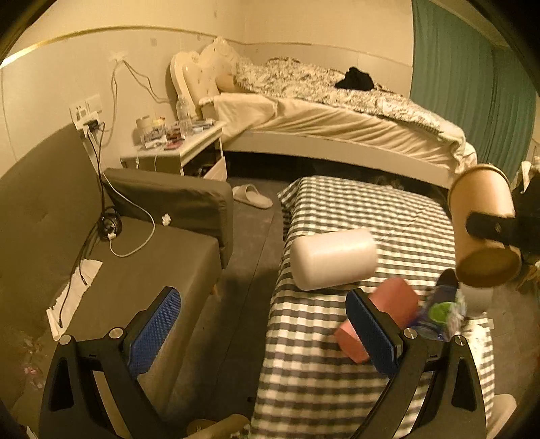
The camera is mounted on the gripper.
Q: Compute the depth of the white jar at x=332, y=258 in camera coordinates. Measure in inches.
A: About 8.9 inches
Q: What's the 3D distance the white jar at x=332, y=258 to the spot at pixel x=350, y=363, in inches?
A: About 5.1 inches
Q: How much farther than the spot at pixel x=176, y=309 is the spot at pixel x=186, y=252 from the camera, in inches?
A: About 18.9 inches
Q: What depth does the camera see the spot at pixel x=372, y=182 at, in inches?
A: About 51.3 inches
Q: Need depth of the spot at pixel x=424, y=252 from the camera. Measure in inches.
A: About 11.8 inches
